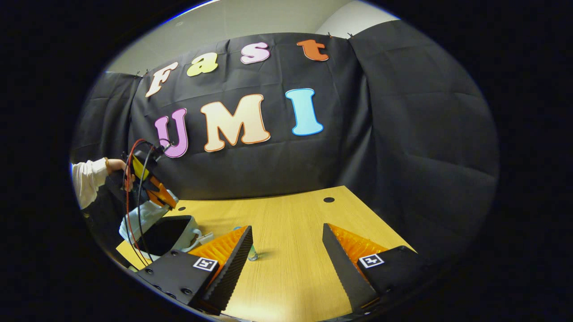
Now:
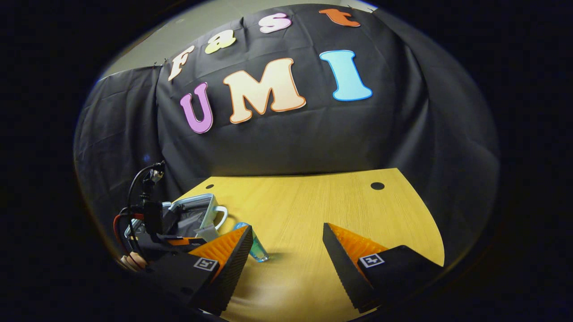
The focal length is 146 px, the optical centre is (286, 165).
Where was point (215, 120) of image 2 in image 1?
[190, 147]
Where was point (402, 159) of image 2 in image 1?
[348, 179]
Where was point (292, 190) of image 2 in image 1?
[260, 209]
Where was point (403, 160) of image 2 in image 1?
[348, 179]
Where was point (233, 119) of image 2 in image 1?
[207, 147]
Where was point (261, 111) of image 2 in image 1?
[233, 142]
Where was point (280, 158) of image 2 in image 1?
[246, 183]
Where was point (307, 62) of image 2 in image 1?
[275, 99]
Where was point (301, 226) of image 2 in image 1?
[275, 234]
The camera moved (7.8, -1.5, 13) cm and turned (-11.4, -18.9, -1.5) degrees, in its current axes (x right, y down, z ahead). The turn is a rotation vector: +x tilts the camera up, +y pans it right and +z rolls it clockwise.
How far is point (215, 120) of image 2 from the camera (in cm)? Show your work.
Same point in image 1: (190, 147)
Lens distortion: too large to triangulate
Estimated depth ≈ 69.8 cm
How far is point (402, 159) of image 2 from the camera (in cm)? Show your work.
Same point in image 1: (348, 179)
Lens distortion: too large to triangulate
Estimated depth ≈ 56.7 cm
